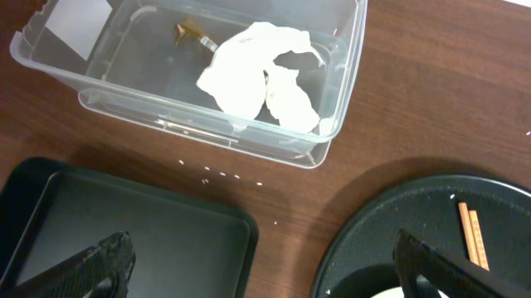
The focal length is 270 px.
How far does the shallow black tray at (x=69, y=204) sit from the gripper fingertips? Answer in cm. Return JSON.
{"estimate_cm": 32.0}
